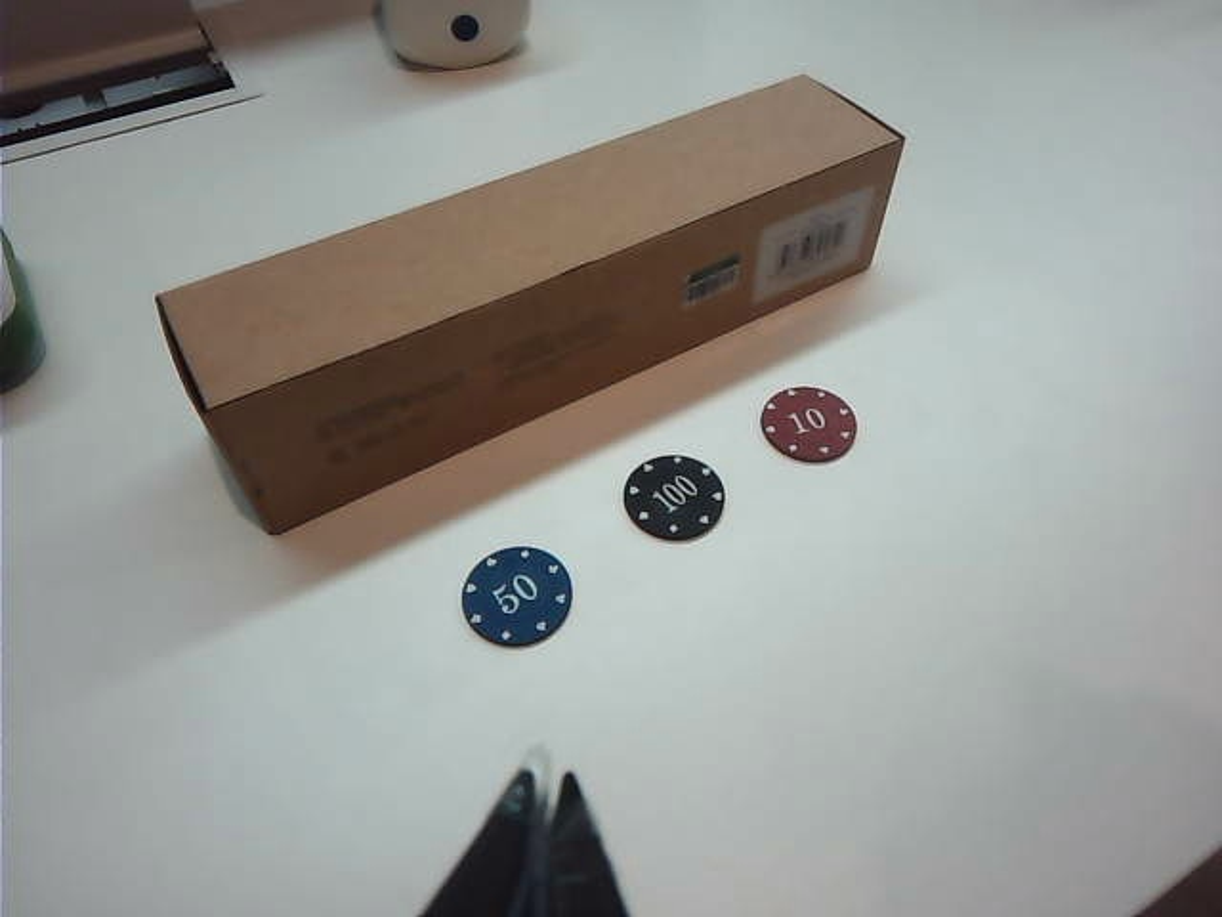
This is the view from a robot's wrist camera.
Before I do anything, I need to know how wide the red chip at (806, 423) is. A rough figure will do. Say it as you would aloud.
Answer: Four centimetres.
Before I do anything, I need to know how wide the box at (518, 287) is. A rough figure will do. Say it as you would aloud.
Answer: Nine centimetres.
